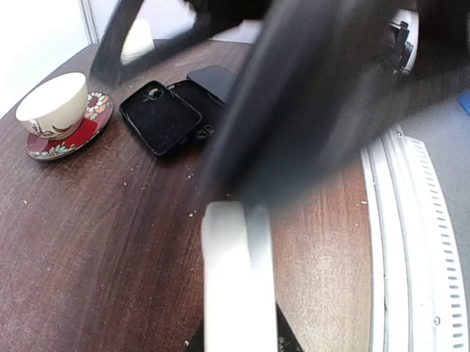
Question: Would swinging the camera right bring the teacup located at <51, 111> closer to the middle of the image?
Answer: No

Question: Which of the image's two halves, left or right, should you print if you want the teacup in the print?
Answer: Left

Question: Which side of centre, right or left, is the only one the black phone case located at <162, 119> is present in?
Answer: Left

